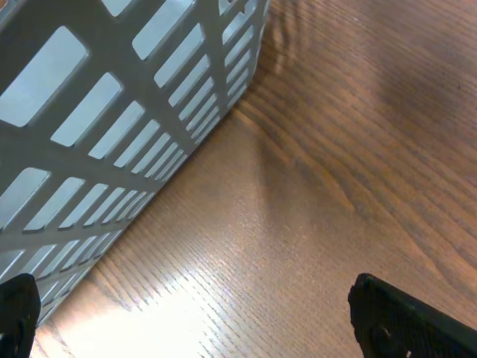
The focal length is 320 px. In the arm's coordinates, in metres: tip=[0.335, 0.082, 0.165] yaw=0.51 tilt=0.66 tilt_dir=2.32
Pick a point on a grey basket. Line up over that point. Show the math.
Grey basket: at (51, 100)
Spot straight below the gripper: (227, 259)
Offset right in the image ≈ -0.032 m
Offset up in the image ≈ 0.050 m
Image right, in the arm's axes = (cos(yaw), sin(yaw)) = (cos(0.51), sin(0.51)) = (0.873, 0.488)
Image up, in the arm's axes = (-sin(yaw), cos(yaw)) = (-0.488, 0.873)
Move = offset right × image right + offset up × image up = -0.032 × (0.873, 0.488) + 0.050 × (-0.488, 0.873) = (-0.052, 0.028) m
Target = tip + move = (0.335, 0.082) + (-0.052, 0.028) = (0.283, 0.110) m
Distance to move = √((-0.052)² + 0.028²) = 0.059 m
Lined up to begin with (within 0.02 m)? 0.059 ≥ 0.02, so no
